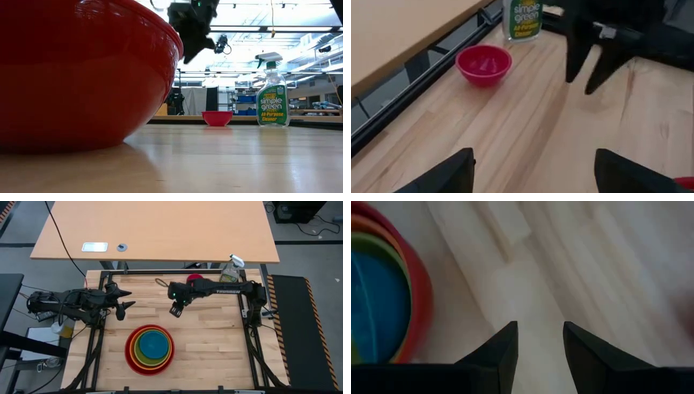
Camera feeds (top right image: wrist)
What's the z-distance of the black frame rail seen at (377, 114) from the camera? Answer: 18.8 inches
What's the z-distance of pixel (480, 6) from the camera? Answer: 32.4 inches
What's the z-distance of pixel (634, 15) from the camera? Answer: 10.7 inches
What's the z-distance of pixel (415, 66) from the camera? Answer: 24.3 inches
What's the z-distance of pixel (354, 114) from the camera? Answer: 19.6 inches
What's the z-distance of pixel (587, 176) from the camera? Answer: 17.0 inches
